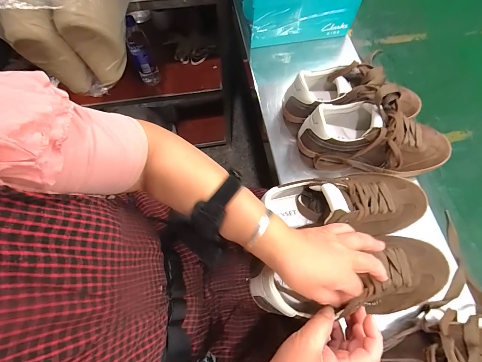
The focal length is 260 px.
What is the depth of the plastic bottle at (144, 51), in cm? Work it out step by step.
Opposite edges: (127, 15), (152, 85)
Actual size ≈ 24.4 cm
Size in pixels = √((152 - 127)² + (85 - 15)²) = 74 px
Distance = focal length · actual size / size in pixels = 260 · 24.4 / 74 = 85.7 cm
